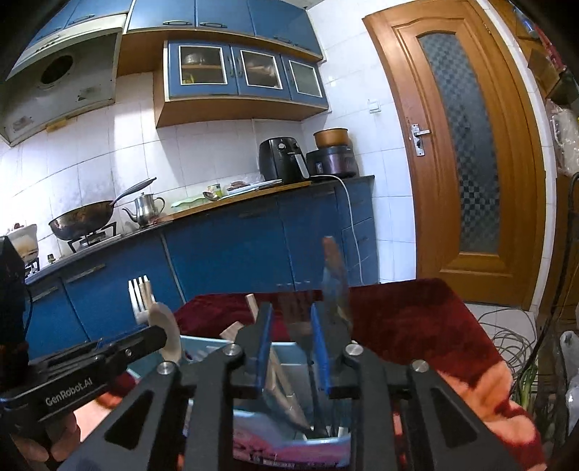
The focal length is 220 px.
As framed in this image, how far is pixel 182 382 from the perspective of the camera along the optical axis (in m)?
0.065

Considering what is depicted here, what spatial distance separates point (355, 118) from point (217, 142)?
2.969ft

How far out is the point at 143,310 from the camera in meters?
0.179

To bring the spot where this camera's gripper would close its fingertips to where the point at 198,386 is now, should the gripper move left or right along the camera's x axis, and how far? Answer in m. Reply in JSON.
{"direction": "left", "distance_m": 0.031}

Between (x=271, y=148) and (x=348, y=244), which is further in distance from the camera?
(x=348, y=244)

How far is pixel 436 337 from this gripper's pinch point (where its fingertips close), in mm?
231

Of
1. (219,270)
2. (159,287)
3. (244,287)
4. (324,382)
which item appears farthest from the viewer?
(244,287)

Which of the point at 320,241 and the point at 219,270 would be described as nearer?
the point at 219,270

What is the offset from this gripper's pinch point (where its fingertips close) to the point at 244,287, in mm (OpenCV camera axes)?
(-175, 98, 692)

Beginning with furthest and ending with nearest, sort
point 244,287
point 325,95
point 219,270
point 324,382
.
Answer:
1. point 325,95
2. point 244,287
3. point 219,270
4. point 324,382

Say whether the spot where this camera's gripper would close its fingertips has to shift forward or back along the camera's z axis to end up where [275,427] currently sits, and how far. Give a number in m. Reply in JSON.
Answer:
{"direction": "back", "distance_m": 0.034}

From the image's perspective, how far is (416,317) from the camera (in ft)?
0.929

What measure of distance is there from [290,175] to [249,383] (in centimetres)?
116.0

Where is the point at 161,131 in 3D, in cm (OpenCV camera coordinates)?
(-71.1, -66.1, 94.0)

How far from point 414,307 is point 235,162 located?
1268mm

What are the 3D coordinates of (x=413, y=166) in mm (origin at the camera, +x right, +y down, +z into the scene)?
(683, -472, 1034)

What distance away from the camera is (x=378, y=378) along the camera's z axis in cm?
6.4

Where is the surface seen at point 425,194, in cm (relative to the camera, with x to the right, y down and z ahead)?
(74.1, -31.2, 103.2)

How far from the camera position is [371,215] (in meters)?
1.378

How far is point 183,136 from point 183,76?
38.2cm

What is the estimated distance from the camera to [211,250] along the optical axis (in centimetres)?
72.2

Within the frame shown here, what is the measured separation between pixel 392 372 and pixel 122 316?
742 millimetres

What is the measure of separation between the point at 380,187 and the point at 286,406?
1.422m

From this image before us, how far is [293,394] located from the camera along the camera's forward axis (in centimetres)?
14.9

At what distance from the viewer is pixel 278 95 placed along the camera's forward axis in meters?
1.042

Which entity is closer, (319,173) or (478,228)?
(478,228)

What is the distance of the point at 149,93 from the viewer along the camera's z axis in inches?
32.77
